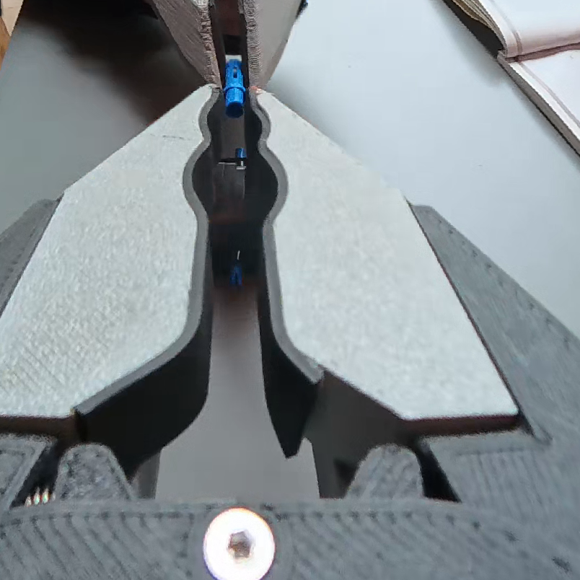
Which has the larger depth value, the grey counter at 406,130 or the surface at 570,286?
The grey counter at 406,130
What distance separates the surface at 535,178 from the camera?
Roughly 24.9 cm
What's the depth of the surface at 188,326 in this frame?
Roughly 7.7 cm
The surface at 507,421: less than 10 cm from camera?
Yes
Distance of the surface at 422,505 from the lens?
Roughly 6.1 cm
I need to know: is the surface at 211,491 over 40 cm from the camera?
No
